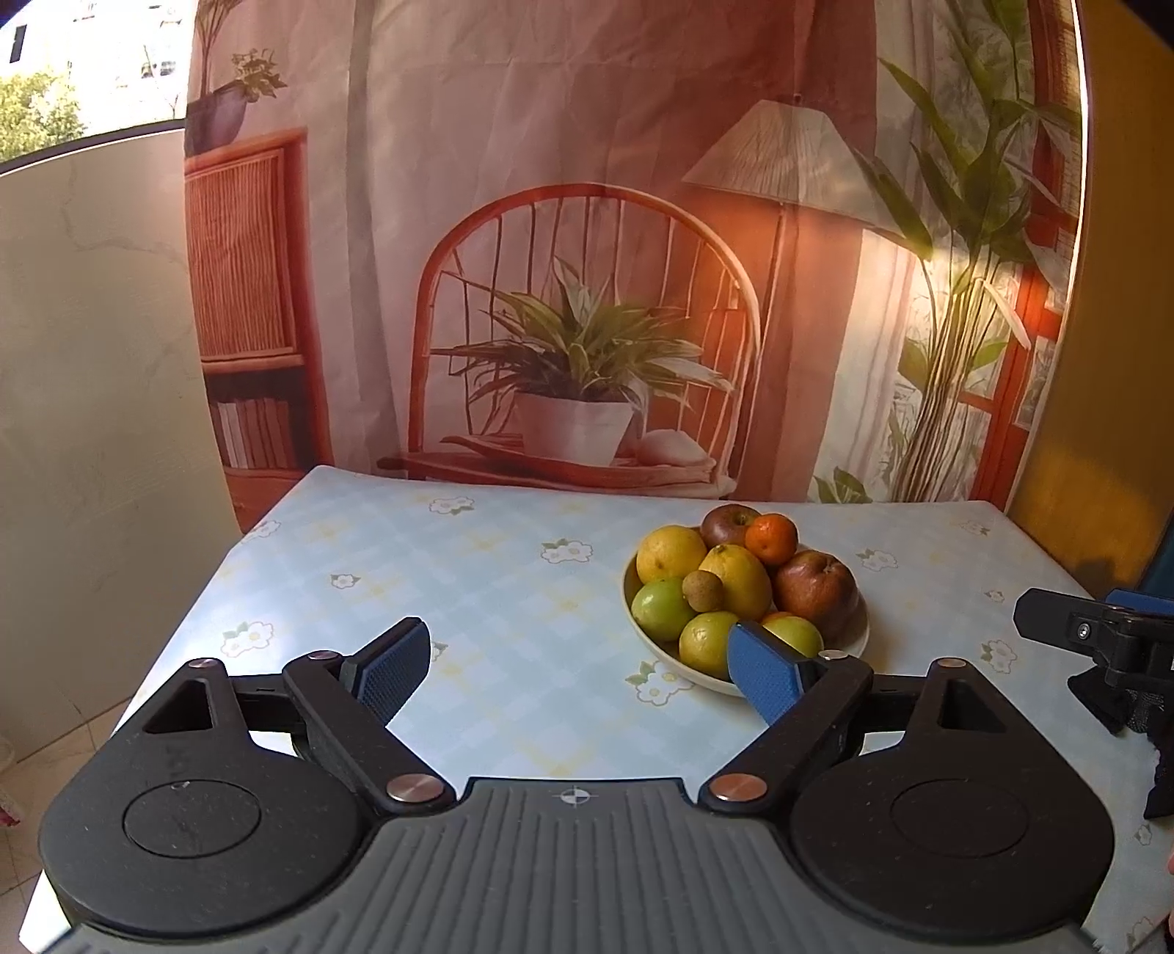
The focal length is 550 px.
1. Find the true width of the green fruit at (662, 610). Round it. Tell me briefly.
The green fruit at (662, 610): about 0.03 m.
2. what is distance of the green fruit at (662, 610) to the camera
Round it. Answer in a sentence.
It's roughly 0.34 m from the lens.
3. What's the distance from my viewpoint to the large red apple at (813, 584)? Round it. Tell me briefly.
About 0.34 m from the camera.
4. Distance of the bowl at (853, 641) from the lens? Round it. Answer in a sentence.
It's about 0.33 m away.
